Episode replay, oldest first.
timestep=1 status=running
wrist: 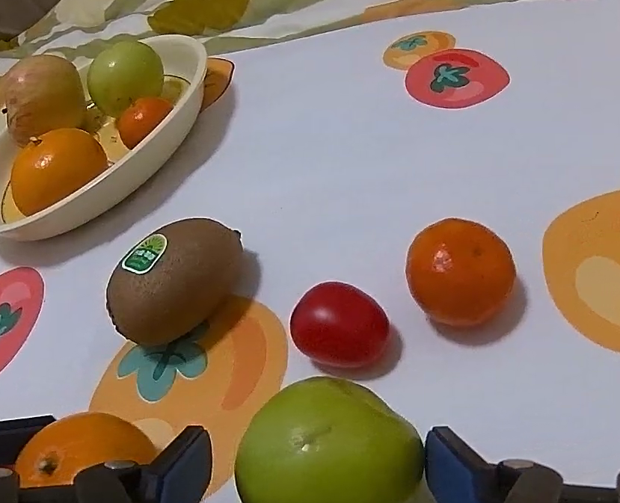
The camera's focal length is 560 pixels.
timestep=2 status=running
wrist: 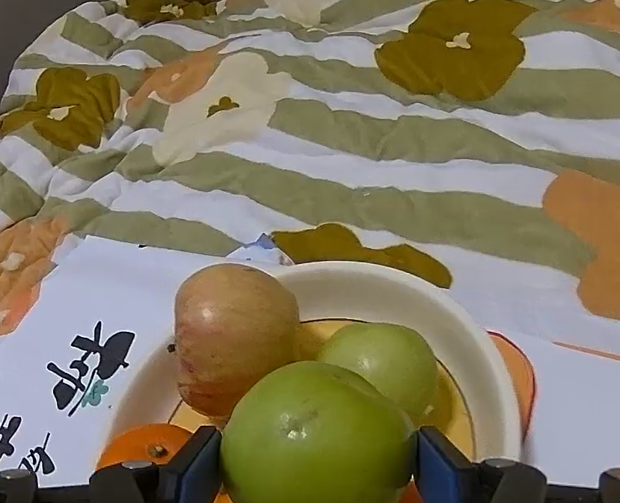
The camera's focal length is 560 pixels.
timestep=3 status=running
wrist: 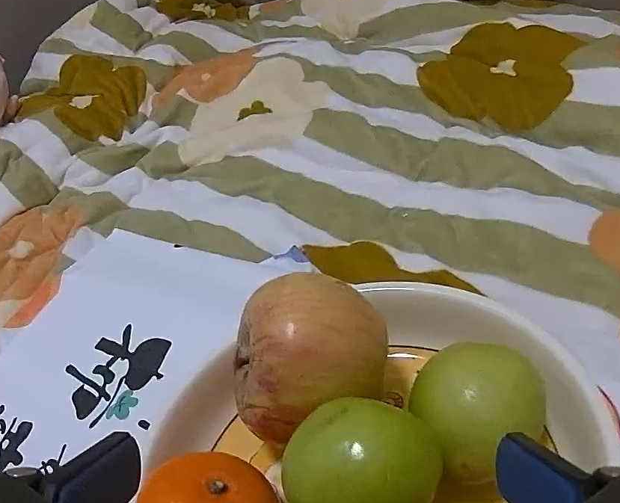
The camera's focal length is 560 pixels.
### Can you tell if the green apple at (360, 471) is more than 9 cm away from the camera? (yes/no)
Yes

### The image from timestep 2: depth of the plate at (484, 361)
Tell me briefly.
Close to 23 cm.

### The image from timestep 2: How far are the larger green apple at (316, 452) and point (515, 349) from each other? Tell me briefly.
Roughly 18 cm.

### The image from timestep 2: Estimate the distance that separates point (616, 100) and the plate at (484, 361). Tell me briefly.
Best guess: 53 cm.

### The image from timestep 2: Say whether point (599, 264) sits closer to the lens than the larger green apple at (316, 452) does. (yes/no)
No

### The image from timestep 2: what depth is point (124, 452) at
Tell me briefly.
23 cm from the camera.

